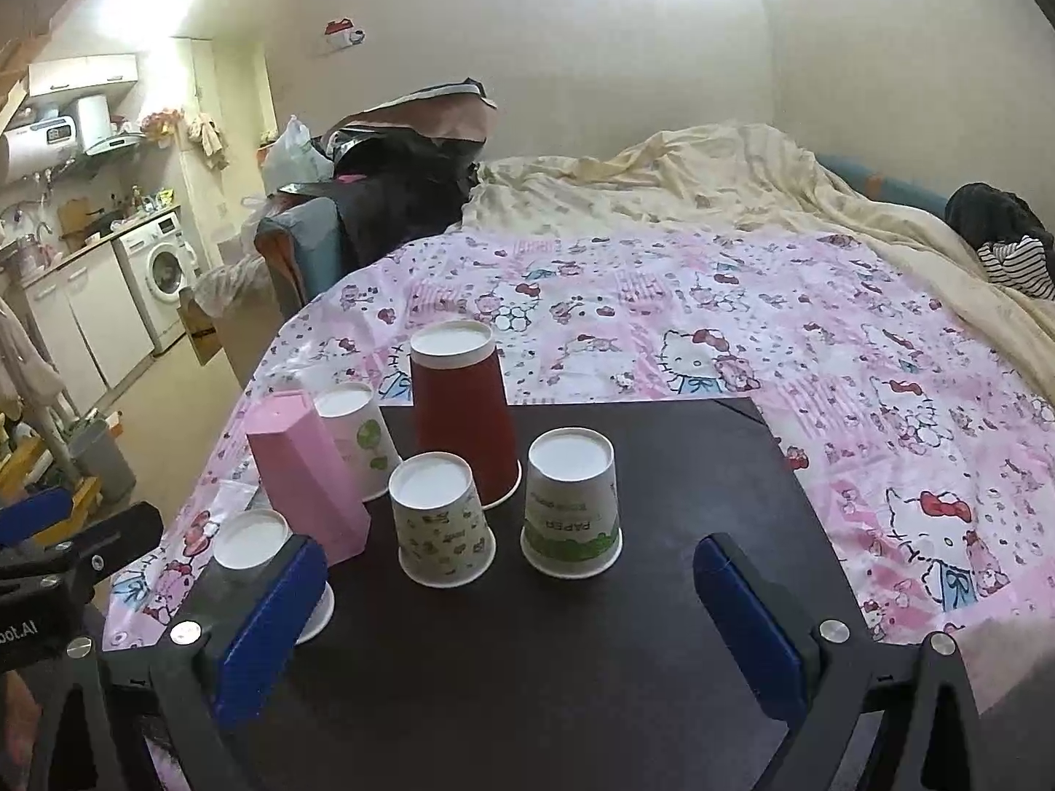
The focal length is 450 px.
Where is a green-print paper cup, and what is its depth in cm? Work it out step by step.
Pixel: (572, 504)
Opposite edges: (524, 503), (618, 503)
Size in pixels = 618 - 524 = 94 px
Actual size: about 5.8 cm
Distance from the camera = focal length * actual size / size in pixels = 450 * 5.8 / 94 = 27.8 cm
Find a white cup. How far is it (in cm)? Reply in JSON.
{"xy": [353, 435], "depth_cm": 32.5}
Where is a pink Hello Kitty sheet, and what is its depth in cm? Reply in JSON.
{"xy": [745, 333], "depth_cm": 51.4}
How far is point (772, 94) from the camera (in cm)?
127.5
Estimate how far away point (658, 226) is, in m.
0.981
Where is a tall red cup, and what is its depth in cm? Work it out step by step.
Pixel: (464, 414)
Opposite edges: (414, 424), (507, 407)
Size in pixels = sqrt((507 - 414)^2 + (424 - 407)^2) = 95 px
Actual size: about 6.8 cm
Distance from the camera = focal length * actual size / size in pixels = 450 * 6.8 / 95 = 32.2 cm
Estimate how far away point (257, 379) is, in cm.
53.3
